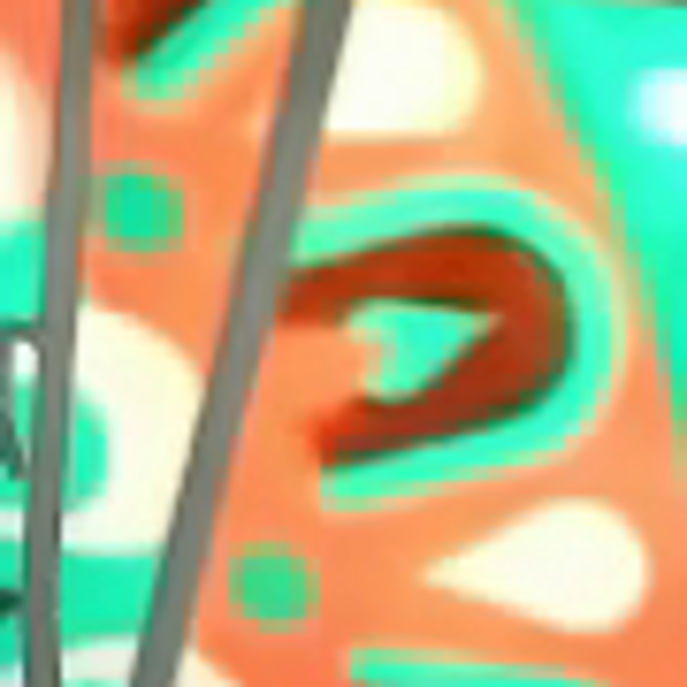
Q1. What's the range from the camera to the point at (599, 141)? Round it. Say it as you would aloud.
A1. Twenty-seven centimetres.

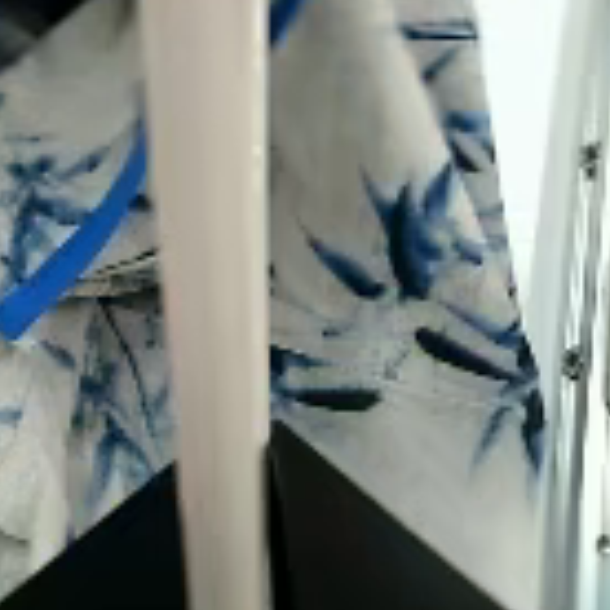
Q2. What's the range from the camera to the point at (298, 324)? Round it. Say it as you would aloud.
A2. Thirty-one centimetres.

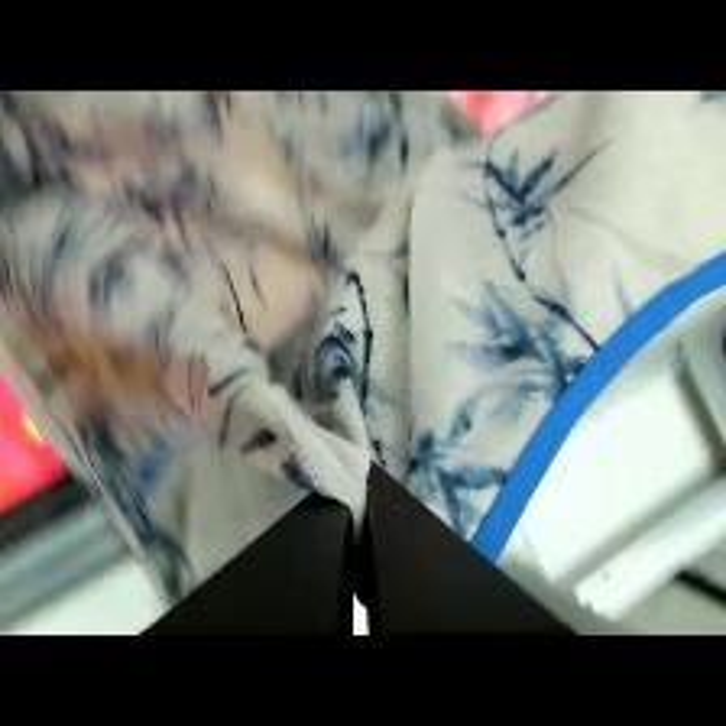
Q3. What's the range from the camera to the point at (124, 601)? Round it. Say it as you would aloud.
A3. Forty-eight centimetres.

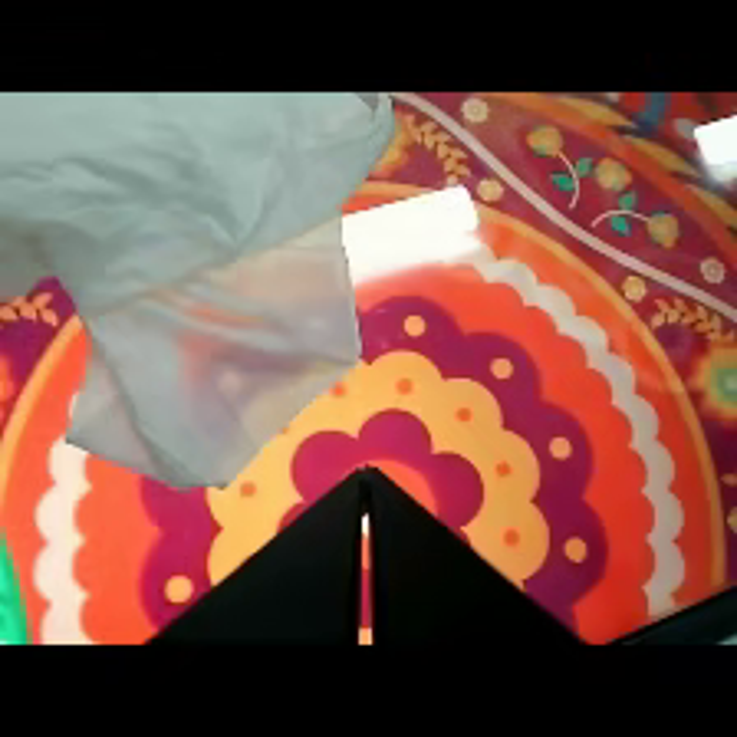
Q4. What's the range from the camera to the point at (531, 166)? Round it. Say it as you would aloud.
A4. Fifty-nine centimetres.

